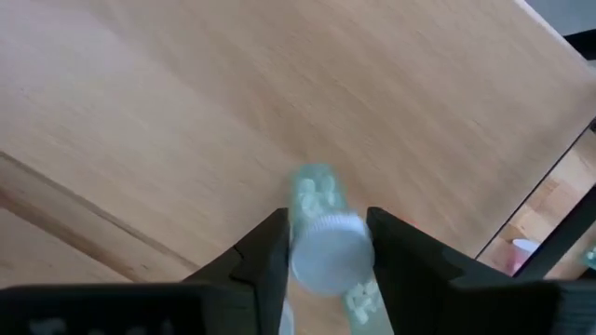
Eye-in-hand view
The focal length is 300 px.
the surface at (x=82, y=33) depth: 13.0 cm
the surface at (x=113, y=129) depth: 13.9 cm
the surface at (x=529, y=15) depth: 13.8 cm
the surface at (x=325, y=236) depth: 8.6 cm
